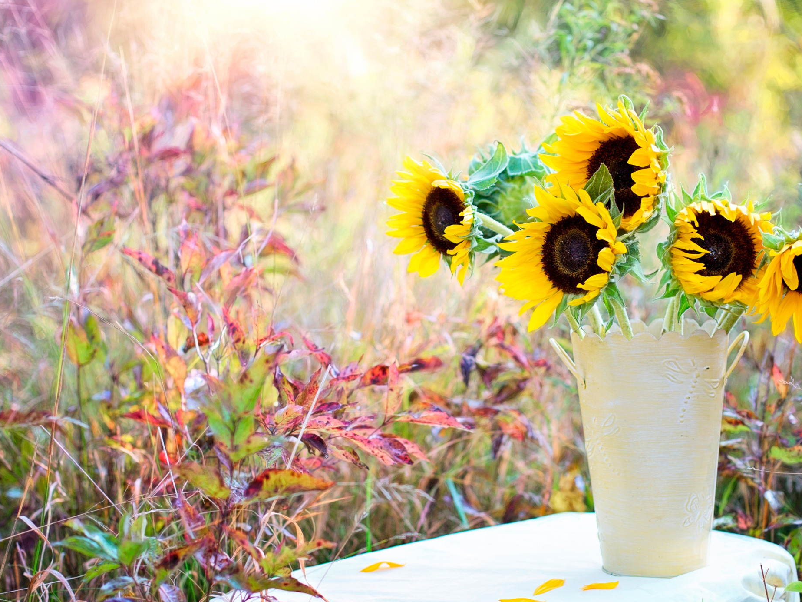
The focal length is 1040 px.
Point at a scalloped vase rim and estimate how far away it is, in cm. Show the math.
Pixel: (657, 332)
Endpoints: (572, 334), (727, 332)
Span in the image = √((727 - 572)² + (334 - 332)²) = 155 px
Physical span ≈ 15.0 cm
Depth = focal length · physical span / span in the image = 1040 · 15.0 / 155 = 100.6 cm
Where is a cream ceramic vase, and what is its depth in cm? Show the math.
Pixel: (653, 441)
Endpoints: (653, 573), (656, 323)
Span in the image = √((656 - 653)² + (573 - 323)²) = 250 px
Physical span ≈ 24.7 cm
Depth = focal length · physical span / span in the image = 1040 · 24.7 / 250 = 102.8 cm
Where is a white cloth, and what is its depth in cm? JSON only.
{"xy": [517, 573], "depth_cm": 107.6}
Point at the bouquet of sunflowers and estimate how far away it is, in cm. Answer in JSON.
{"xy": [625, 199], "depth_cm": 97.8}
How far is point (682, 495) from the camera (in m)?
1.033
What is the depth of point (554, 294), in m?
0.966
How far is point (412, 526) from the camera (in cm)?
144.5
